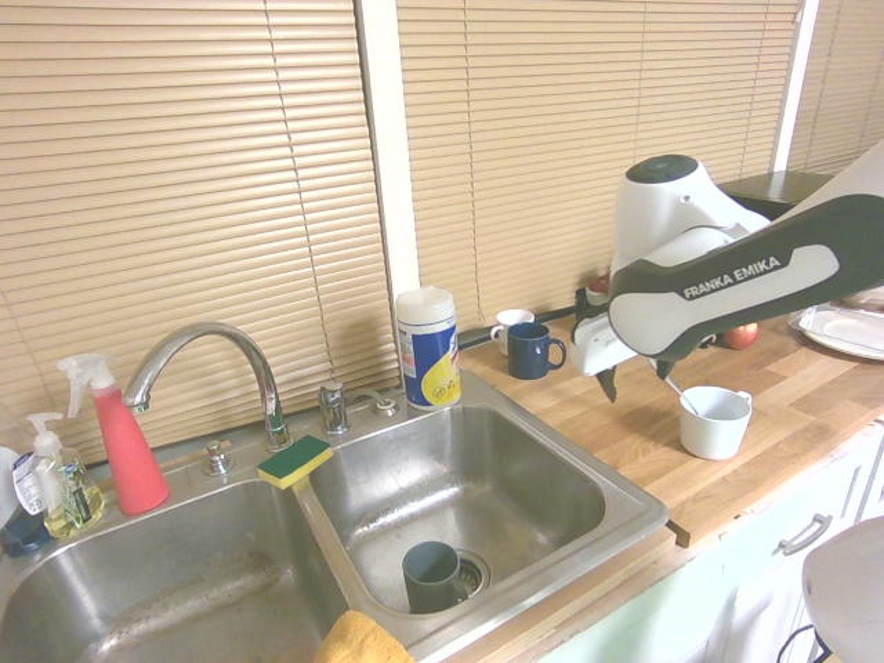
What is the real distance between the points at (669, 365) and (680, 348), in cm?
29.0
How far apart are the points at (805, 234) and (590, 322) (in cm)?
29.6
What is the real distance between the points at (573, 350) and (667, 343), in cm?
19.9
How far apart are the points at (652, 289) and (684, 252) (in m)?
0.052
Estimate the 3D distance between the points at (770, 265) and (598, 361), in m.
0.301
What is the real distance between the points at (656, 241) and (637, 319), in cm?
10.8
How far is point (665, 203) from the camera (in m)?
0.540
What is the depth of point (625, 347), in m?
0.689
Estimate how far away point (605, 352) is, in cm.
68.2
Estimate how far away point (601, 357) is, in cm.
68.3
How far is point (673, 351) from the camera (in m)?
0.504
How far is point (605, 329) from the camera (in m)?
0.654
